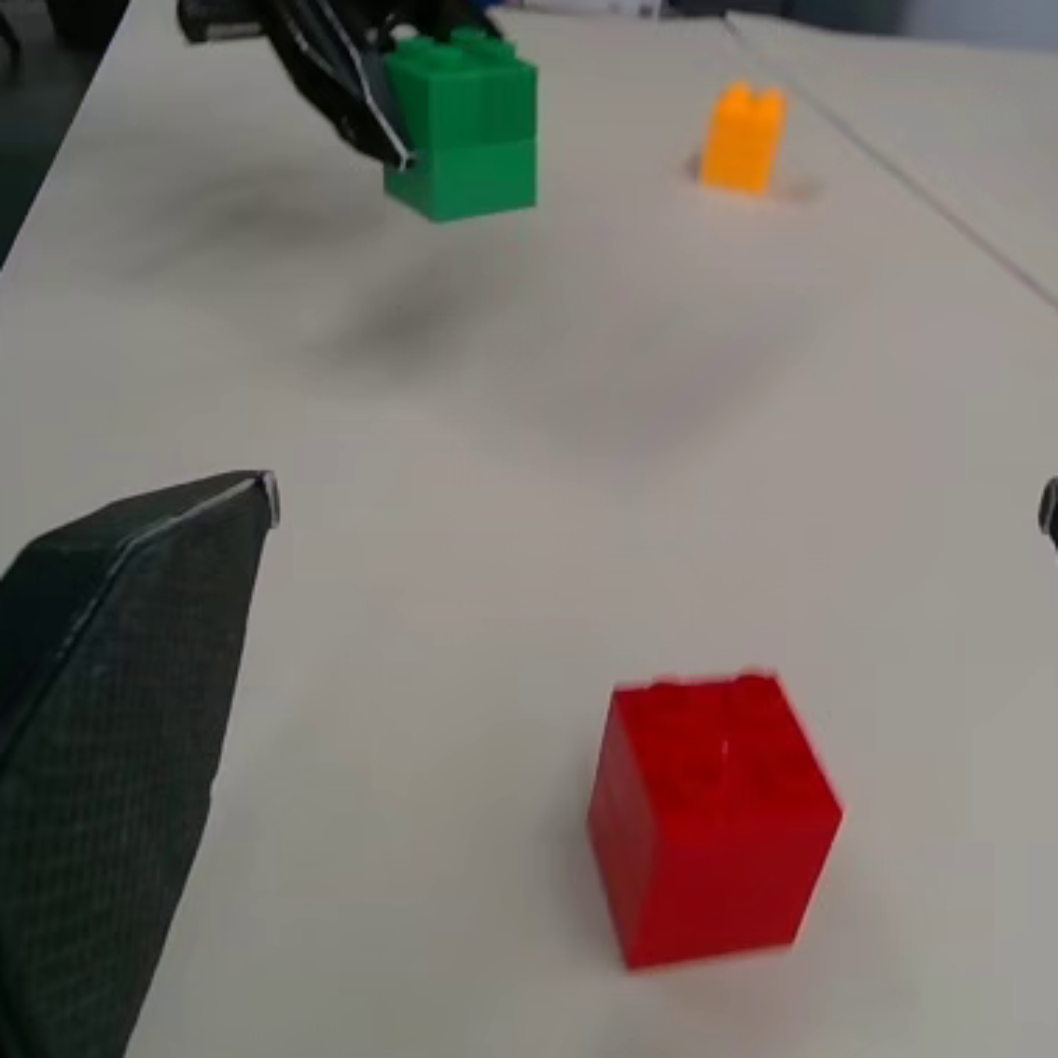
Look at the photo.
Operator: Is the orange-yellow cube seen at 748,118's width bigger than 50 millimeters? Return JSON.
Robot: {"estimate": false}
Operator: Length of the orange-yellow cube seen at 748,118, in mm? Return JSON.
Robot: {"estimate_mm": 45}
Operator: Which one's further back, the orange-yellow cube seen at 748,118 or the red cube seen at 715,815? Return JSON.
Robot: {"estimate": "orange-yellow cube"}
